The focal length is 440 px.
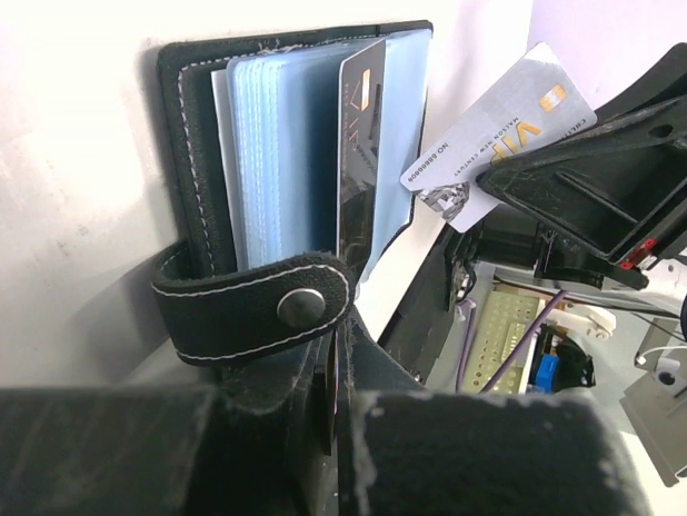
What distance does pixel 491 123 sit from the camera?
21.1cm

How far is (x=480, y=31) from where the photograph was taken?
31.7cm

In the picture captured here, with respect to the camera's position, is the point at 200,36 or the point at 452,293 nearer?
the point at 200,36

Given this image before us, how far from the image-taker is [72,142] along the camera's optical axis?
78 mm

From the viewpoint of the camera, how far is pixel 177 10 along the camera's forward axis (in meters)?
0.09

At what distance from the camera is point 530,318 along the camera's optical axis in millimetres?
684

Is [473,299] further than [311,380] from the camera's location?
Yes

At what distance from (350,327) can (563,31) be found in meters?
0.63

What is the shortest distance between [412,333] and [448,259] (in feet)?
0.25

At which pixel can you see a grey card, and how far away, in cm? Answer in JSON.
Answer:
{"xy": [497, 135], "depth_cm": 21.3}

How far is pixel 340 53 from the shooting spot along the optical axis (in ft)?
0.40

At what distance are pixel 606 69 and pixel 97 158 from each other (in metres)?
0.68

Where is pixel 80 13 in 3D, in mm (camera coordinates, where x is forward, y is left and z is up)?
(72, 43, 40)

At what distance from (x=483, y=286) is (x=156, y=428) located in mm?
655

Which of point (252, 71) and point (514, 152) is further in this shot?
point (514, 152)

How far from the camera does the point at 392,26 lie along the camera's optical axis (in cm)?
17.9

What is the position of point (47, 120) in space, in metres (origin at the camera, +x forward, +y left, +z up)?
(0.073, 0.049, 0.023)

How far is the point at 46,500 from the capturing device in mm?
29

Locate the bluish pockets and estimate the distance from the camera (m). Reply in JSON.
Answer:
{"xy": [275, 156], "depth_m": 0.107}
